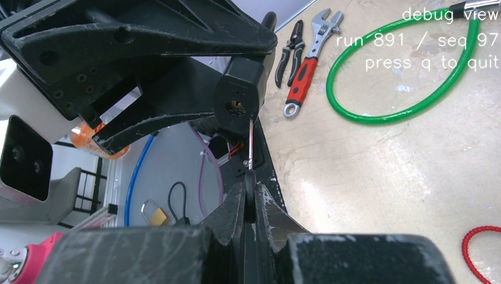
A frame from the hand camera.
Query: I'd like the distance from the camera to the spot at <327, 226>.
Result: Roughly 14.9 in.
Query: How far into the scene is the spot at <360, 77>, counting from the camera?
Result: Roughly 17.5 in.
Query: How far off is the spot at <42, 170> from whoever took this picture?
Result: Roughly 6.0 in.
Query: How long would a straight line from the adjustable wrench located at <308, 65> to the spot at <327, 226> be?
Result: Roughly 12.0 in.
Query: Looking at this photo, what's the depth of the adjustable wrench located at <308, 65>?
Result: Roughly 19.9 in.
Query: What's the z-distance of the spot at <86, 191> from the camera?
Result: Roughly 93.8 in.
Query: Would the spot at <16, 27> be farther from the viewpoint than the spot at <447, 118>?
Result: No.
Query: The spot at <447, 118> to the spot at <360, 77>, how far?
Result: Roughly 6.0 in.
